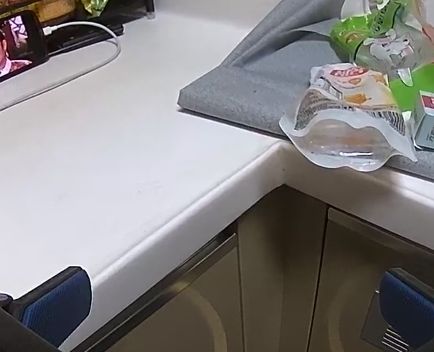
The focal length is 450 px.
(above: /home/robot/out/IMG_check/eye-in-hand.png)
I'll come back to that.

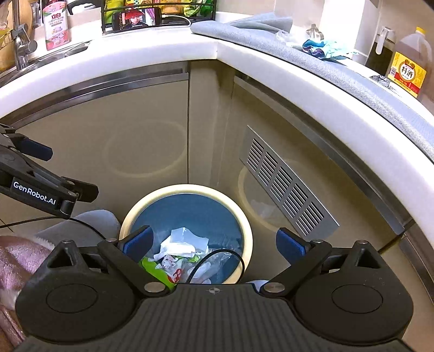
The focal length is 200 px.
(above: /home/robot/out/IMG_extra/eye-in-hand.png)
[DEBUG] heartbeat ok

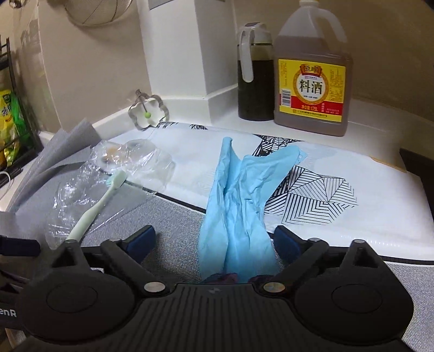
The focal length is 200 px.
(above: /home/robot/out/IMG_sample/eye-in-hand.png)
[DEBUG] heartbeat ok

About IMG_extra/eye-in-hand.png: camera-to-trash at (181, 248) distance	559 mm
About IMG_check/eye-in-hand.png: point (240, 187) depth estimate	346 mm
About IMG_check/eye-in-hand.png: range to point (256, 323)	503 mm
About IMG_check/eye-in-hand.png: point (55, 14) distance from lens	581 mm
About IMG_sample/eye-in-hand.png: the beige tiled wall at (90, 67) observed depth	270 mm
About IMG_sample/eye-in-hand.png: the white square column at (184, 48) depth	313 mm
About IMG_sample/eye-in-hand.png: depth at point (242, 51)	286 mm
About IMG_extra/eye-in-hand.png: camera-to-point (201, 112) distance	421 mm
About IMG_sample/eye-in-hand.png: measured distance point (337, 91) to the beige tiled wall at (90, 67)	417 mm
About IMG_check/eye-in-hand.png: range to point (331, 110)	284 mm
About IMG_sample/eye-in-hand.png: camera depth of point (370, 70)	268 mm
